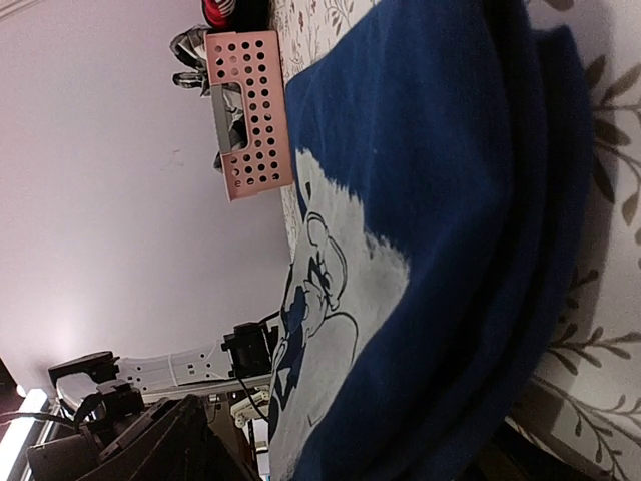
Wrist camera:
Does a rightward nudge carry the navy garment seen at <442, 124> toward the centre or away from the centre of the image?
away from the centre
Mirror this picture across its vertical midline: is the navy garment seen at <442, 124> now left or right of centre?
left
